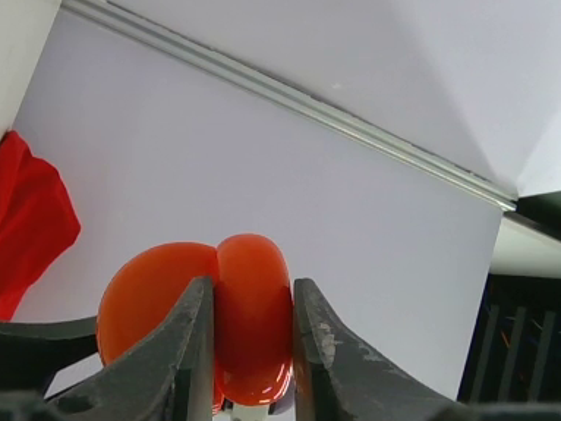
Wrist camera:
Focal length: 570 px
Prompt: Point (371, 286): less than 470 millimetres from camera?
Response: No.

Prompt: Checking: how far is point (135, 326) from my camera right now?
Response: I'd estimate 148 millimetres.

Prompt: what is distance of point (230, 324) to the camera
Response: 135 millimetres from the camera.

